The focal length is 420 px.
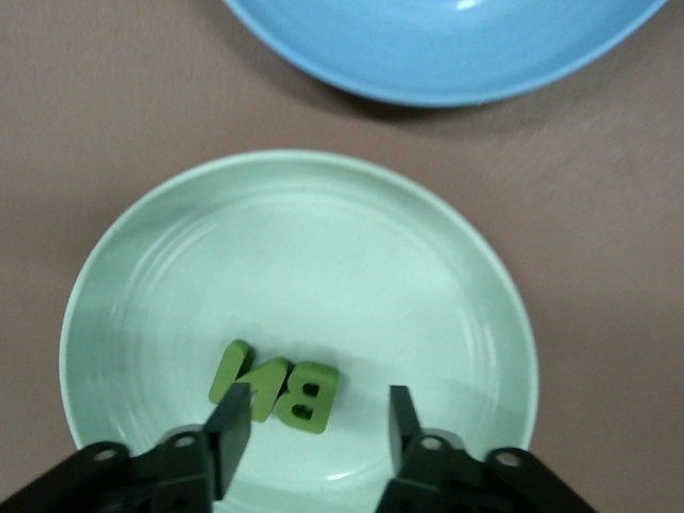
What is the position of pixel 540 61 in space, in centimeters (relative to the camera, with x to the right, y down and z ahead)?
(7.0, -7.2, 14.8)

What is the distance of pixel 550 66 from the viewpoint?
0.144 meters

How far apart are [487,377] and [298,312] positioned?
0.280ft

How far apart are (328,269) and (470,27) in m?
0.110

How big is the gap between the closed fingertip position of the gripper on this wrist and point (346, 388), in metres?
0.026

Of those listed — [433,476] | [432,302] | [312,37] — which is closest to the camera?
[433,476]

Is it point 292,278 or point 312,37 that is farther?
point 292,278

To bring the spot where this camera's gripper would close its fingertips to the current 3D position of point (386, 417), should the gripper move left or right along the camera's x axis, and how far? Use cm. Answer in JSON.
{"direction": "right", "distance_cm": 2.9}

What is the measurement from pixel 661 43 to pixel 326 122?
5.18 inches

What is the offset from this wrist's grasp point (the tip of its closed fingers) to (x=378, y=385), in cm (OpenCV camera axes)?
(2.5, -0.6, 2.2)

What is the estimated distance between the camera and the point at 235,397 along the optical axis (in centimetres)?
14.6

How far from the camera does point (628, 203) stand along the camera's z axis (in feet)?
0.555

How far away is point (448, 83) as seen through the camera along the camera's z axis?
0.492ft

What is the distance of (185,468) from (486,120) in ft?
0.520

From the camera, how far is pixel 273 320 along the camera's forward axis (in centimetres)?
18.4

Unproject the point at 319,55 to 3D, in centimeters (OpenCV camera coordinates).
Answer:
(-1.0, -7.6, 15.2)

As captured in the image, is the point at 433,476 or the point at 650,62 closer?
the point at 433,476

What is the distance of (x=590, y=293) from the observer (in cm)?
17.7

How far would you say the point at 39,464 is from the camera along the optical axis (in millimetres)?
210

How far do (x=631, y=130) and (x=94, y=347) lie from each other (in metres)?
0.239

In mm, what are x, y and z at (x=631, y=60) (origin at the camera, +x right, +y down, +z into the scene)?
(111, -78, 159)

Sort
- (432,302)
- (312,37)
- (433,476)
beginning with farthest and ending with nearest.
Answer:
(432,302) > (312,37) > (433,476)

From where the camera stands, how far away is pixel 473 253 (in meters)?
0.159

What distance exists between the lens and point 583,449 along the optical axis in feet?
0.629

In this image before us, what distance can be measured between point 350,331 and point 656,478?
16.0 centimetres

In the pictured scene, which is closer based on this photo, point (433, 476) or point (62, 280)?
point (433, 476)

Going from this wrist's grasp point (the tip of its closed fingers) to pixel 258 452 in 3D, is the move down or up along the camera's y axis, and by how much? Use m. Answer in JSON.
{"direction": "down", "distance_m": 0.029}
